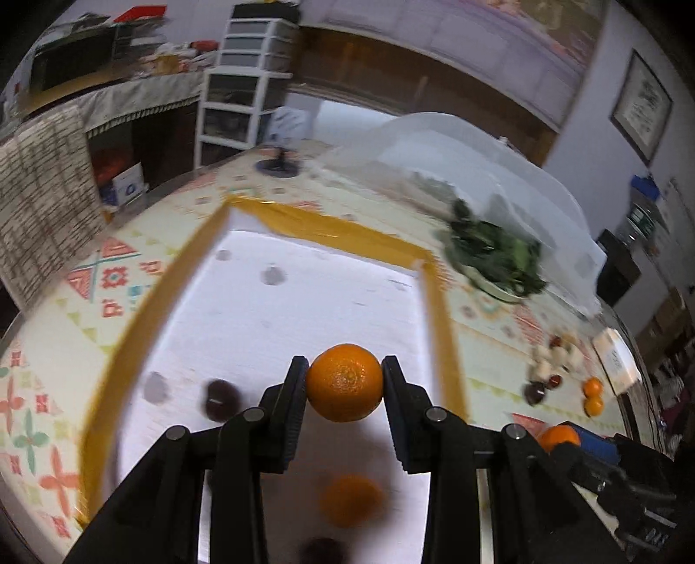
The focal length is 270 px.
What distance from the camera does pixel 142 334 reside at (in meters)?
0.14

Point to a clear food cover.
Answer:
[478,156]

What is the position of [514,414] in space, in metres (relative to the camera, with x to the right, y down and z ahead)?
(0.173, 0.123, 0.213)

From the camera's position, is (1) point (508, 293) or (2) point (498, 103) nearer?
(1) point (508, 293)

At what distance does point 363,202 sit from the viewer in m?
0.41

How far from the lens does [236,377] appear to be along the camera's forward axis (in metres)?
0.17

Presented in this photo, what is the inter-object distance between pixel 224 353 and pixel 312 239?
0.503 ft

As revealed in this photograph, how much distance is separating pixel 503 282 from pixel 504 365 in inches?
4.99

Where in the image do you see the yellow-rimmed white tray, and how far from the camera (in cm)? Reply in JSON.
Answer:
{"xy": [313, 226], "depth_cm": 27.0}

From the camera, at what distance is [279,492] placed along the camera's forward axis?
0.406 ft

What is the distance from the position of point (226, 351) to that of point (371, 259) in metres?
0.18

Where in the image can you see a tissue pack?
(615, 360)

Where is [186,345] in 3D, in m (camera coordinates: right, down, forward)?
(-0.117, 0.038, 0.169)

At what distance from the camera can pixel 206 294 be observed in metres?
0.20

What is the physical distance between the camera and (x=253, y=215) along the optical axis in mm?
259

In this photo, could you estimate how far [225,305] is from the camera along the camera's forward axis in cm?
20.4

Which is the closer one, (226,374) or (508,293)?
(226,374)

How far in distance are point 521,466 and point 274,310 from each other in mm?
201

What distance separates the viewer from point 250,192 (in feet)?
1.11

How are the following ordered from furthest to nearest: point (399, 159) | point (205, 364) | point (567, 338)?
point (399, 159) → point (567, 338) → point (205, 364)
